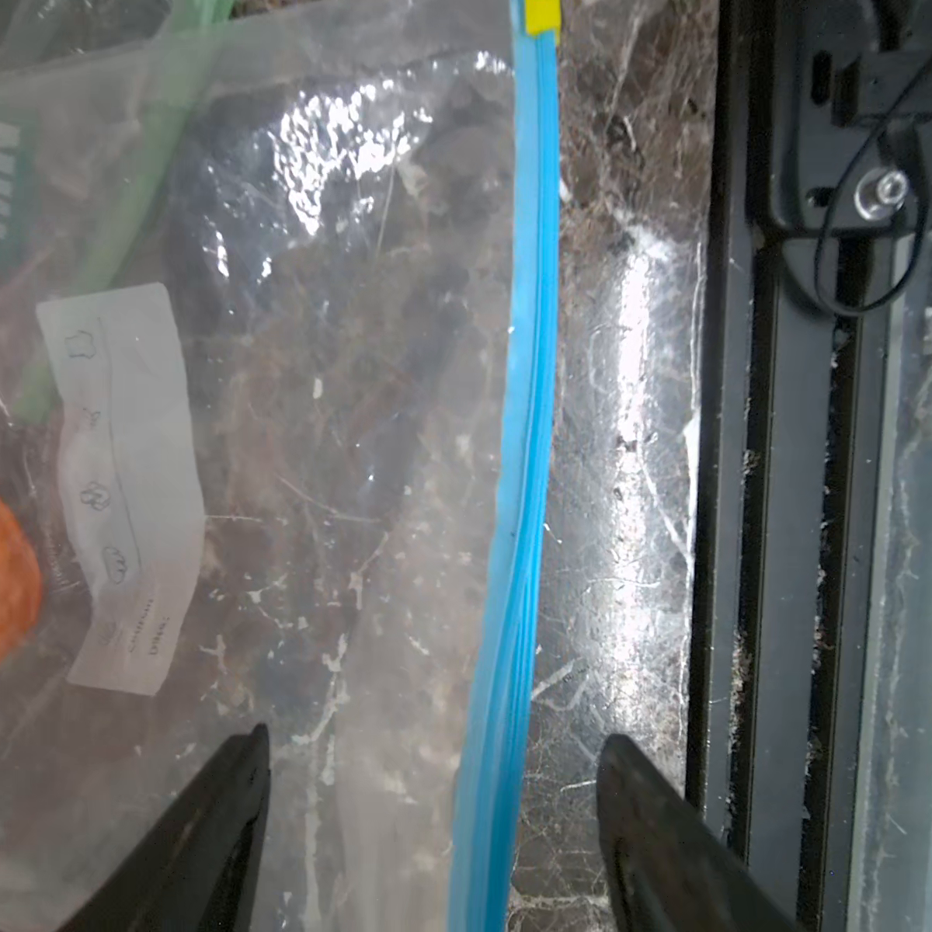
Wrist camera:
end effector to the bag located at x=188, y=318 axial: 13.8 centimetres
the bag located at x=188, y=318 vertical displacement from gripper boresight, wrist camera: up: 4.5 centimetres
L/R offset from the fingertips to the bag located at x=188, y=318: left: 9.1 centimetres
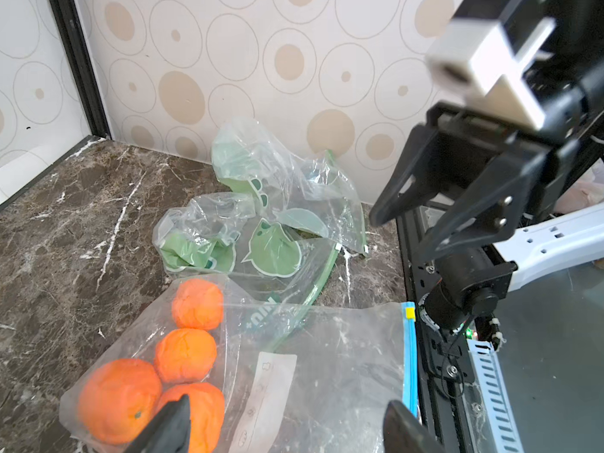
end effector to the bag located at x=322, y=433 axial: 15.9 centimetres
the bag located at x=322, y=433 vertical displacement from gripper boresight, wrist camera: down: 25.9 centimetres
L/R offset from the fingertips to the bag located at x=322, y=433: right: 4.8 centimetres
